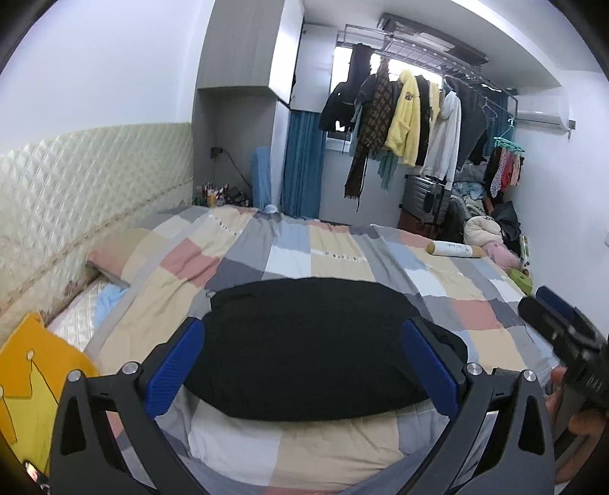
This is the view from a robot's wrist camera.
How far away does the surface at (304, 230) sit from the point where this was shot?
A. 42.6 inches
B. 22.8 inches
A. 42.6 inches

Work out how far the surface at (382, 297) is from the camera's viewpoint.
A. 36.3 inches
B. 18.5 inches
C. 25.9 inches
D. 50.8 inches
B. 18.5 inches

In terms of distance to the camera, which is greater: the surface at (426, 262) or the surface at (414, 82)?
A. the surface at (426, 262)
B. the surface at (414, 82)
B. the surface at (414, 82)

